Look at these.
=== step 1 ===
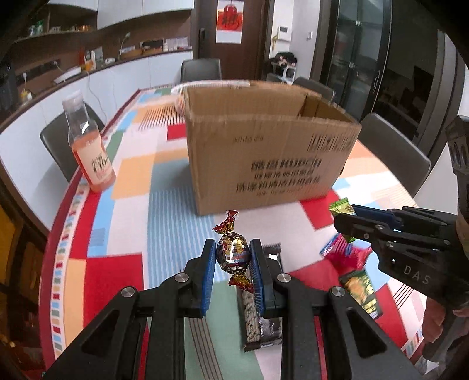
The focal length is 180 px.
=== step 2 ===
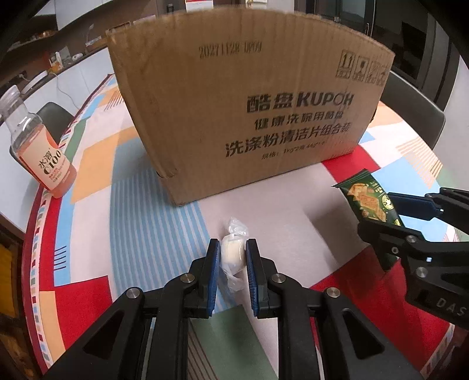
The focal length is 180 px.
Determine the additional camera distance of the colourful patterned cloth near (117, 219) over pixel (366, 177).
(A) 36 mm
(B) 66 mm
(A) 36 mm
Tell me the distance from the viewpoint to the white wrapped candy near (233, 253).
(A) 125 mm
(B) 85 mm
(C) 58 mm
(A) 125 mm
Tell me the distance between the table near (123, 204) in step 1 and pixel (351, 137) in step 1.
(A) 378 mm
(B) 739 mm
(A) 378 mm
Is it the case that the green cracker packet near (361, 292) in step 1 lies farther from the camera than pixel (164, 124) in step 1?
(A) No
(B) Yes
(A) No
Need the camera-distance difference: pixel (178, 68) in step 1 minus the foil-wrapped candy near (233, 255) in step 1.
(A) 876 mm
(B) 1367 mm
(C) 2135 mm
(B) 1367 mm
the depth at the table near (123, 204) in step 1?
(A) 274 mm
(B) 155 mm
(A) 274 mm
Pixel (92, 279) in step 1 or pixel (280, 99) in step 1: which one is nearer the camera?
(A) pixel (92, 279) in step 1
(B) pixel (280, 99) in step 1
(A) pixel (92, 279) in step 1
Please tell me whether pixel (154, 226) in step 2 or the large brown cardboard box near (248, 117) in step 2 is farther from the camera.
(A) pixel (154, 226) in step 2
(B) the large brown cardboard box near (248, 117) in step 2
(A) pixel (154, 226) in step 2
